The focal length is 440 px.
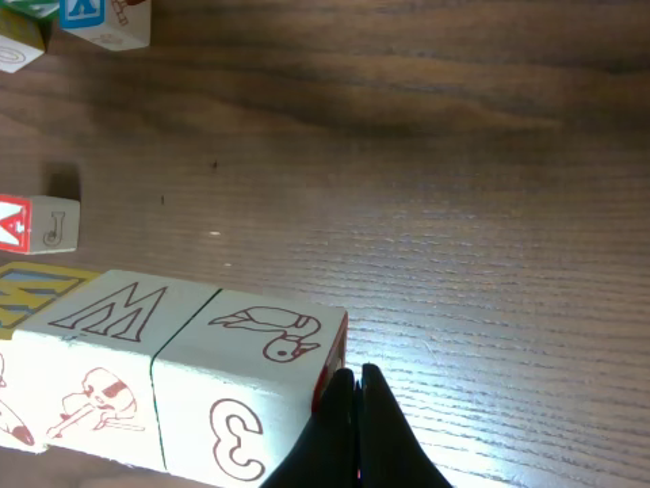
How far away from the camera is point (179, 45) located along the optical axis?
23.4 cm

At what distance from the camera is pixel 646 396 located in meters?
0.163

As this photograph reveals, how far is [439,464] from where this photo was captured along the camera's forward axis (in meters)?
0.195

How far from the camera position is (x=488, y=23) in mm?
178

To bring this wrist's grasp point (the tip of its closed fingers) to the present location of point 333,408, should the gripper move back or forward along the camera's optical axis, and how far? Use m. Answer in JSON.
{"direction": "back", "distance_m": 0.022}

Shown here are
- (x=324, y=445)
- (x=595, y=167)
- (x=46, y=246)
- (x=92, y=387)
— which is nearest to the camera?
(x=324, y=445)

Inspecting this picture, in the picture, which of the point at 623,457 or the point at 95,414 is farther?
the point at 623,457

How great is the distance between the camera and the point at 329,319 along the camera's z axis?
9.4 cm

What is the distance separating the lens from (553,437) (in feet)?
0.579

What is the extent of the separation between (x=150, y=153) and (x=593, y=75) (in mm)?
216

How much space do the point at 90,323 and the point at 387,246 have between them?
133 millimetres

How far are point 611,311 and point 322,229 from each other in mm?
126

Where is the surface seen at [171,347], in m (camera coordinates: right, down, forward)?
(-0.029, 0.019, 0.083)

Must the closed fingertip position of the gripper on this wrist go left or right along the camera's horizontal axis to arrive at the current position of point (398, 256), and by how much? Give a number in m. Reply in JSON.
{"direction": "right", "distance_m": 0.029}

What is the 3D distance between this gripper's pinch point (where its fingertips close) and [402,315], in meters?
0.107

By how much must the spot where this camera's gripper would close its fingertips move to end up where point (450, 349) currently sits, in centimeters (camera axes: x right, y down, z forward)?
(5.1, 1.2, 9.5)

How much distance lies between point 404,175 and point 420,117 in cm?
2.6

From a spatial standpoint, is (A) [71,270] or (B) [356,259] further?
(B) [356,259]

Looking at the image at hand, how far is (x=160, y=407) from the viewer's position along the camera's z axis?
83 millimetres

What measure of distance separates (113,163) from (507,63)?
0.212 metres

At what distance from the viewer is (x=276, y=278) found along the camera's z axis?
8.65 inches

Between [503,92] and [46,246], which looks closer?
[503,92]

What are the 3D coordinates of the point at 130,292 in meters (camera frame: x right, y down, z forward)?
(-0.044, 0.011, 0.102)

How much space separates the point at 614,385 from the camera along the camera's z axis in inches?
6.59

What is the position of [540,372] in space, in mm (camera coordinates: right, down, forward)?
(89, 53, 177)

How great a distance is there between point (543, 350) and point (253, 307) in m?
0.135

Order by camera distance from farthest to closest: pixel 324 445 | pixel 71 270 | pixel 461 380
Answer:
pixel 461 380 → pixel 71 270 → pixel 324 445
